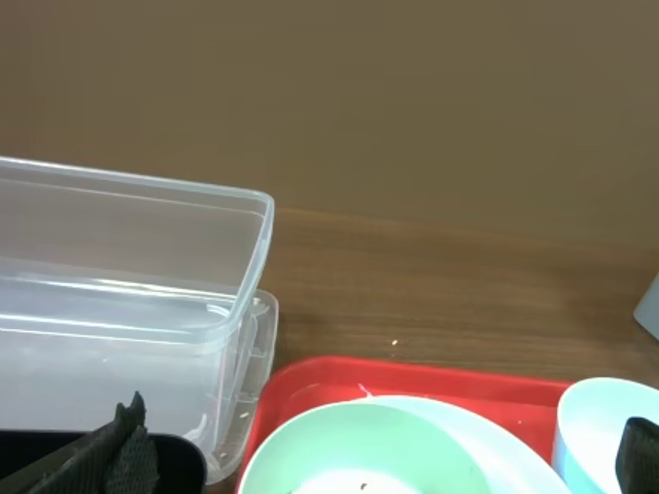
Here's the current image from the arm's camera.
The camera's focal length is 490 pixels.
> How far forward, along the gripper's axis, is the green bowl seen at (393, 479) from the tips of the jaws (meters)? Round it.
0.13 meters.
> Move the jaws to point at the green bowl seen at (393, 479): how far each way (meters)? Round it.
0.00 meters to the right, 0.16 meters down.
